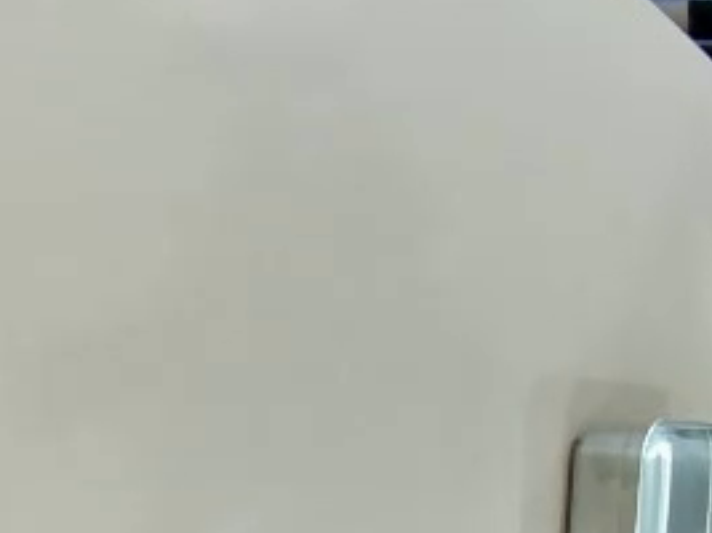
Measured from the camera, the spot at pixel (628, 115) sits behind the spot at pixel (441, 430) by 21.9 centimetres.
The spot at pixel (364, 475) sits 44.8 centimetres from the camera.
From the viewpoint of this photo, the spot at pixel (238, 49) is 40.5 centimetres away.
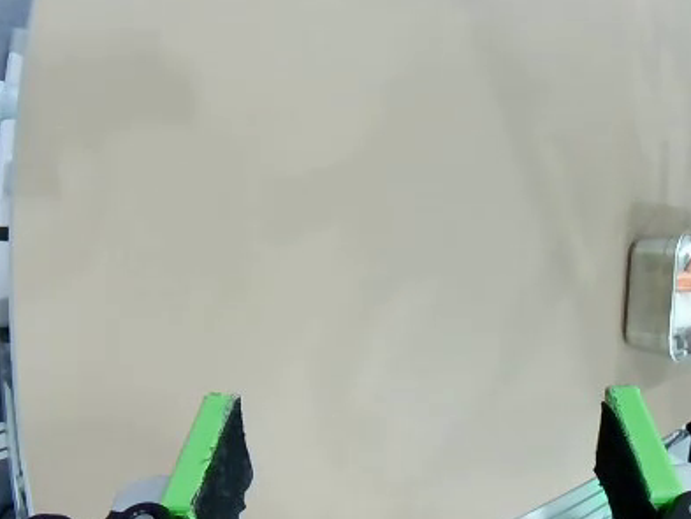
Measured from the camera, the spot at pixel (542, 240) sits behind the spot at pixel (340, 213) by 12.2 centimetres.
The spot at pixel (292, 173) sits 33.8 centimetres from the camera.
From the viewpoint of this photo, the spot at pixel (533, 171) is 47.0 centimetres away.
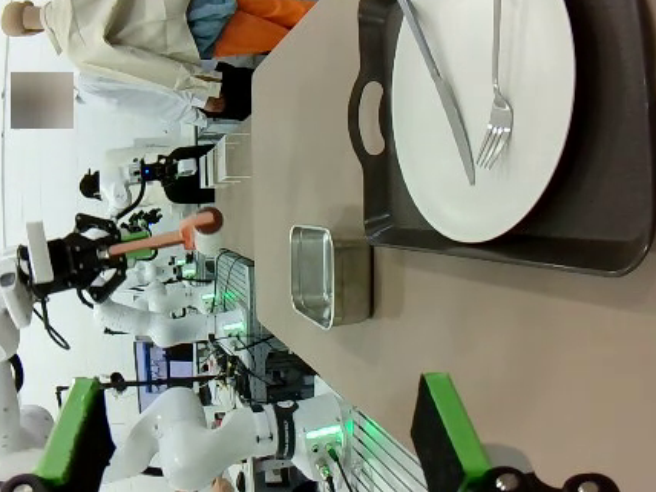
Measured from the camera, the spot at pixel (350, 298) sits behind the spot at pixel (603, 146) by 33.3 centimetres.
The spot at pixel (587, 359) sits 34.8 centimetres from the camera.
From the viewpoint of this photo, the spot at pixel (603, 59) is 31.9 centimetres away.
